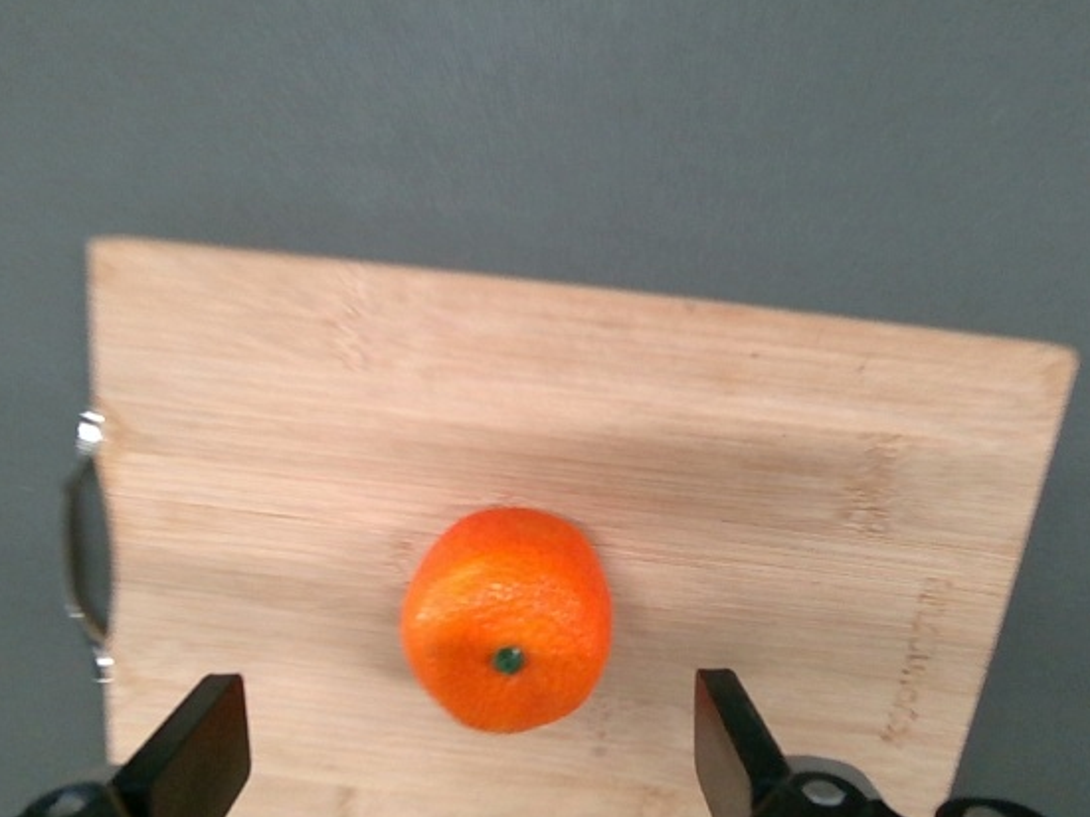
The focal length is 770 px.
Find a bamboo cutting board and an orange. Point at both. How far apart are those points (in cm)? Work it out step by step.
Bamboo cutting board: at (804, 491), depth ≈ 26.5 cm
Orange: at (505, 610), depth ≈ 22.1 cm
Offset in the image plane ≈ 10.7 cm
Depth offset = 26.5 - 22.1 = 4.4 cm
Distance = √(offset in the image plane² + depth offset²) = √(10.7² + 4.4²) = 11.6 cm
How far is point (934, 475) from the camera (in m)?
0.261
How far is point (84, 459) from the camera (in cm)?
28.9
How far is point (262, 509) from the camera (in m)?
0.279
